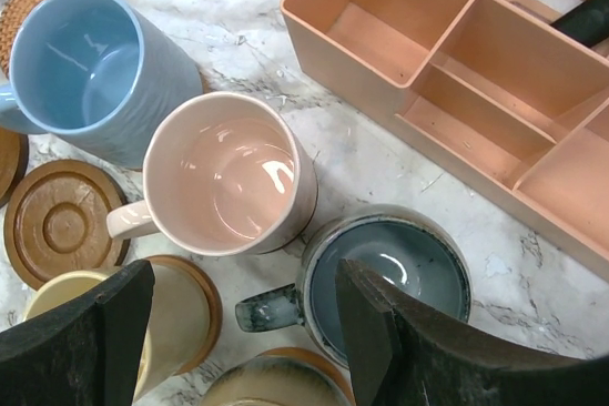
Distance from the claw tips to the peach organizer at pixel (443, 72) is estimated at 17.2 centimetres.
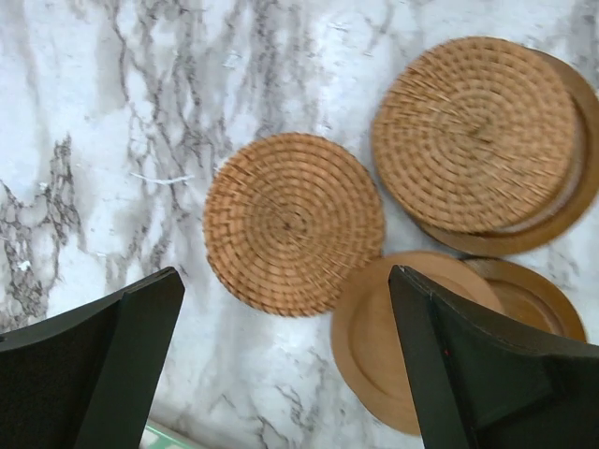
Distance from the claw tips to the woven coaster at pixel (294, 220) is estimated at 6.8 centimetres.
